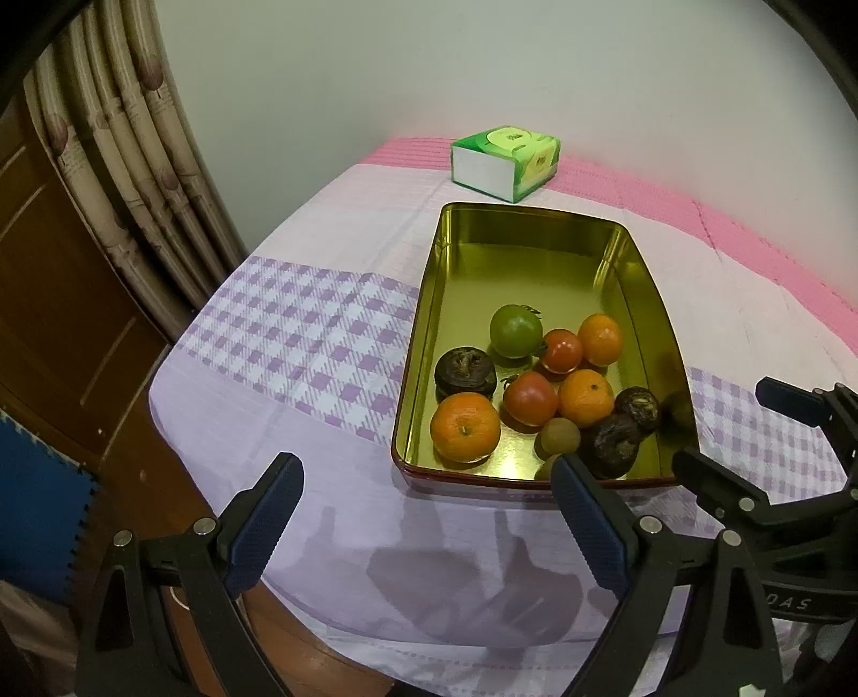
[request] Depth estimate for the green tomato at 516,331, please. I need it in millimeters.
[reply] About 213 mm.
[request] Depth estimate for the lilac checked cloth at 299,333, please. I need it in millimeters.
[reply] About 264 mm.
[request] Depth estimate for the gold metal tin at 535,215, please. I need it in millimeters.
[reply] About 266 mm.
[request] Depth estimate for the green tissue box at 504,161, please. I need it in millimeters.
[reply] About 318 mm.
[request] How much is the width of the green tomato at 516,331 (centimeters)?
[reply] Maybe 3.7 cm.
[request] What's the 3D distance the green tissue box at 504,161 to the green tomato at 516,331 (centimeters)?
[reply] It comes to 23.6 cm.
